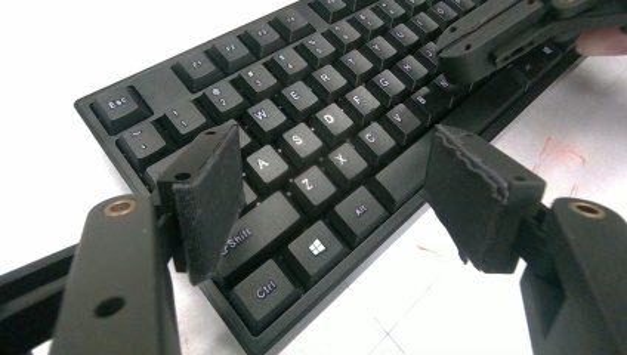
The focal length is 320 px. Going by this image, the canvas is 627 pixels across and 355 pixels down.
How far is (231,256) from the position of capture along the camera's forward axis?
11.4 centimetres

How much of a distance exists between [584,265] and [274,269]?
8.7cm

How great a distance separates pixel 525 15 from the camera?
0.436 ft

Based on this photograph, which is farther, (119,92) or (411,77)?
(411,77)

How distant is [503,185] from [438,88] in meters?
0.103

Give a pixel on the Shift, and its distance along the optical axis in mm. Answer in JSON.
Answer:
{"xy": [238, 237], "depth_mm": 118}

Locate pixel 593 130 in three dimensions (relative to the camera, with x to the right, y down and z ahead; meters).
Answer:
(0.173, -0.029, 0.196)

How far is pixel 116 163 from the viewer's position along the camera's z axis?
0.125 meters

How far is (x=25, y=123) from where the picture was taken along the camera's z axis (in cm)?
14.5

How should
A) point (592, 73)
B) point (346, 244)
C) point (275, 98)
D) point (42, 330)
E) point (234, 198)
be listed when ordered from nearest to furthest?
1. point (42, 330)
2. point (234, 198)
3. point (346, 244)
4. point (275, 98)
5. point (592, 73)

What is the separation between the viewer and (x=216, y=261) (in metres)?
0.089

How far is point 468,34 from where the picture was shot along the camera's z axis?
0.146m

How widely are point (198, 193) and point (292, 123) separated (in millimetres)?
75

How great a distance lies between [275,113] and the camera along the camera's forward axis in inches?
5.57

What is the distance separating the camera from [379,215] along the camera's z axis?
0.429ft

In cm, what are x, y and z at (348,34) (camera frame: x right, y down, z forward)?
(1.8, -7.5, 16.9)

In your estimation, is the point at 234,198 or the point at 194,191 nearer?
the point at 194,191
